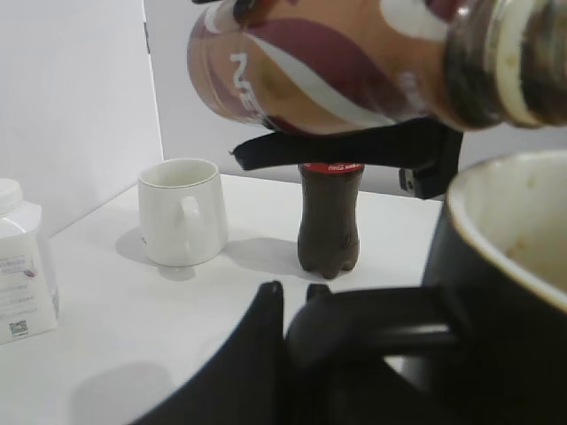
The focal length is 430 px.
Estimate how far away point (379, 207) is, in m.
0.576
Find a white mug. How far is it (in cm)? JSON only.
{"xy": [182, 212], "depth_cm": 42.4}
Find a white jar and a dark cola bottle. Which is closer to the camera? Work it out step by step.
White jar: pixel (20, 257), depth ≈ 33.1 cm
Dark cola bottle: pixel (330, 218), depth ≈ 41.0 cm
Depths: 33.1 < 41.0
Closer: white jar
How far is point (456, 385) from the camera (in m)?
0.075
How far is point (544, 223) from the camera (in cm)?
11.1
